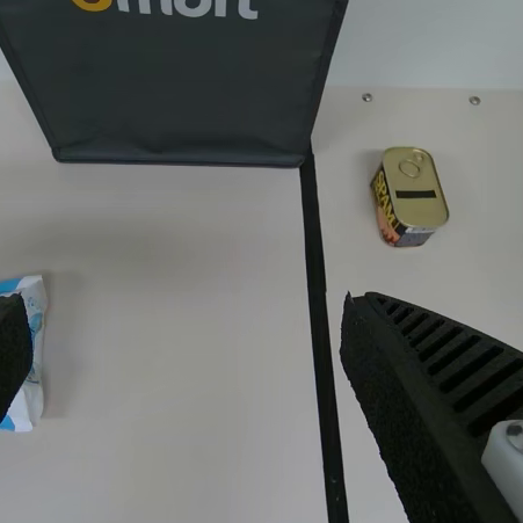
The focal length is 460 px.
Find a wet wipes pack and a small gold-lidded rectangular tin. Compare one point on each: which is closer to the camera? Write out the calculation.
Wet wipes pack: pixel (26, 411), depth ≈ 40.1 cm
Small gold-lidded rectangular tin: pixel (407, 190), depth ≈ 46.6 cm
Depths: 40.1 < 46.6
Answer: wet wipes pack
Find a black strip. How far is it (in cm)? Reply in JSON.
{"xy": [309, 191], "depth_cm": 51.6}
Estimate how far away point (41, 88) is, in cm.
43.7
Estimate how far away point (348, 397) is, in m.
0.423
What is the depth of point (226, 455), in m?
0.400
